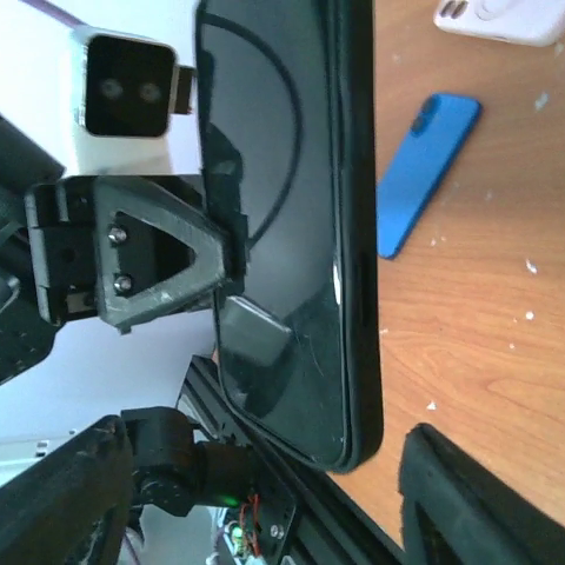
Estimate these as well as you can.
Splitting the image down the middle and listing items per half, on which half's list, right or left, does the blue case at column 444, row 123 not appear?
left
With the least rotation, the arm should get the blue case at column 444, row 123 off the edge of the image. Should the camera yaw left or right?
left
